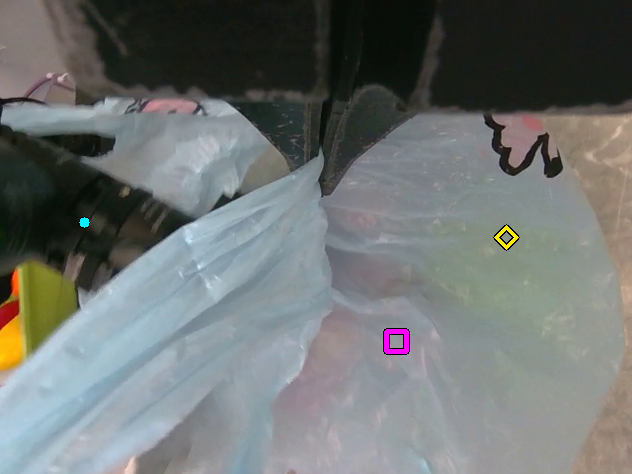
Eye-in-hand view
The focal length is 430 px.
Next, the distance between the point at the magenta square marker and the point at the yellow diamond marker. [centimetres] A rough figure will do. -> 9 cm
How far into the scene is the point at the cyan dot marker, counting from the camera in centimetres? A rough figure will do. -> 19 cm
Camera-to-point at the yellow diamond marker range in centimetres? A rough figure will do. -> 26 cm
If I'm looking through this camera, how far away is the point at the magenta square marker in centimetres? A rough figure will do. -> 26 cm
